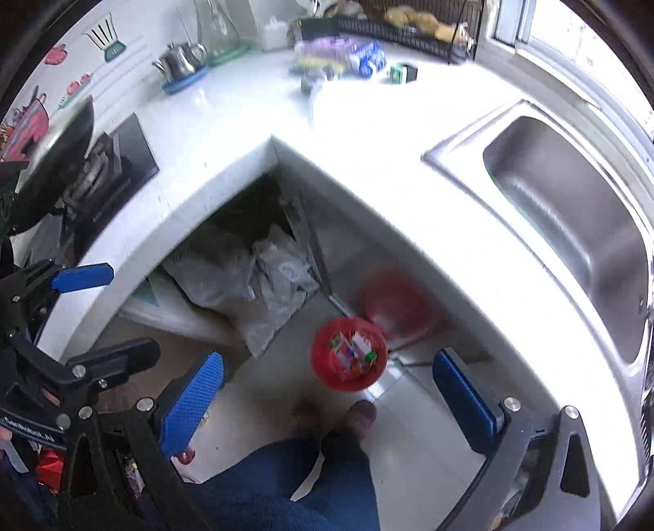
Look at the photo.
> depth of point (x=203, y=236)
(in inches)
The camera is 21.6 in from point (x=203, y=236).
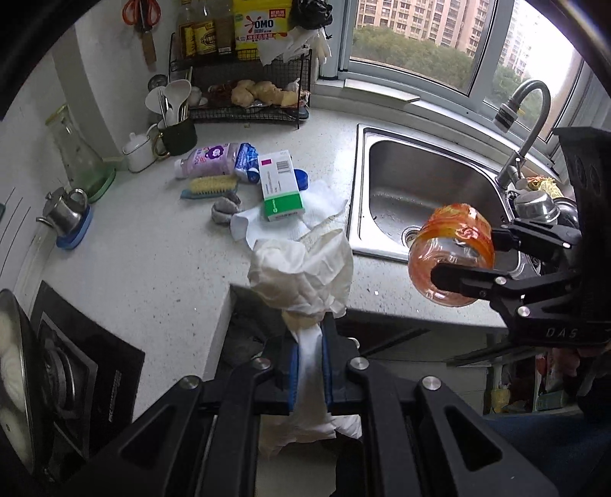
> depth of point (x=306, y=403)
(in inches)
The camera is 3.8 in from point (x=306, y=403).
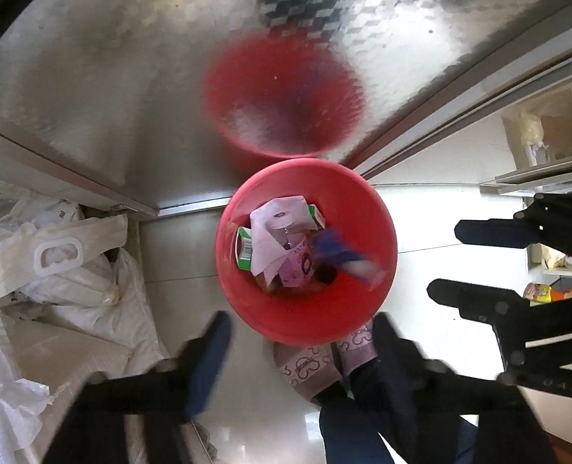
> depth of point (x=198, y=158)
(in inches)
The camera is 9.8 in from point (x=198, y=158).
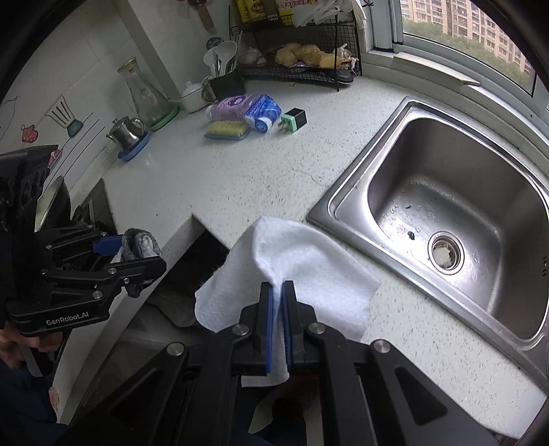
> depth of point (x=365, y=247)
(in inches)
The camera is 8.2 in from point (x=365, y=247).
